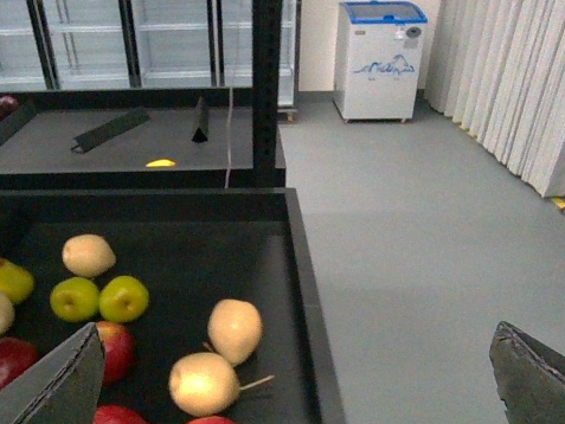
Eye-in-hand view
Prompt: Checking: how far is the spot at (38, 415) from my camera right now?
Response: ~7.3 cm

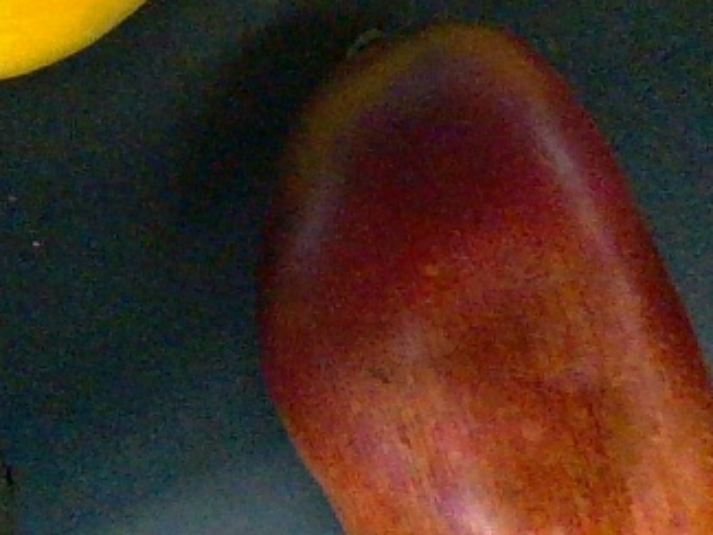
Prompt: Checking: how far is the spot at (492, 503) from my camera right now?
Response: ~11.8 cm

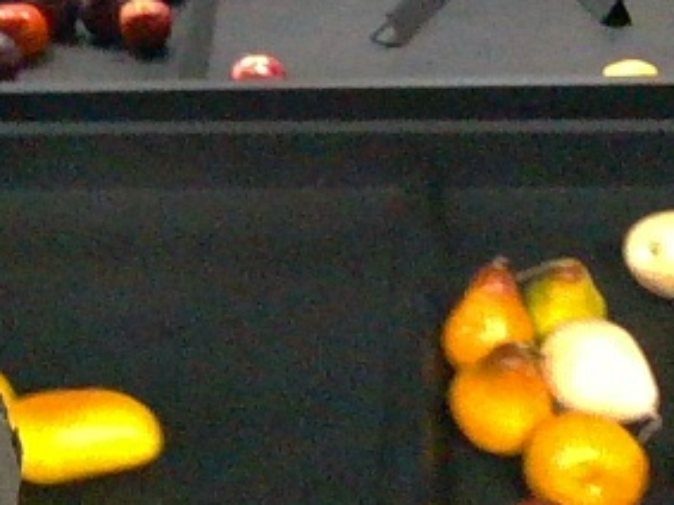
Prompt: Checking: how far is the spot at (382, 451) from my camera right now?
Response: ~68.0 cm

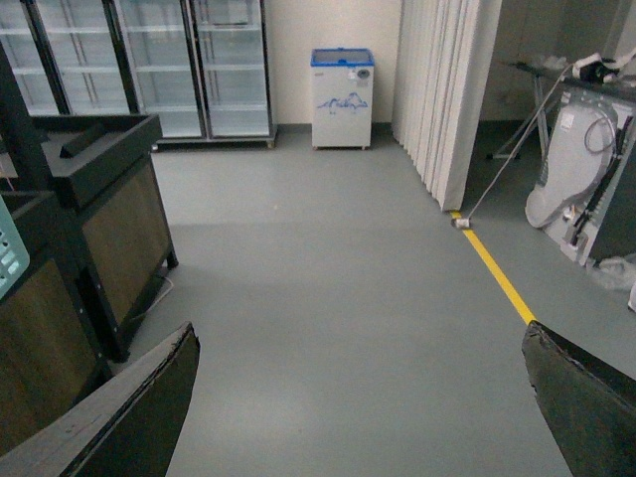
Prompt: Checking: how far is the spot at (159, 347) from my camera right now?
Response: ~8.5 cm

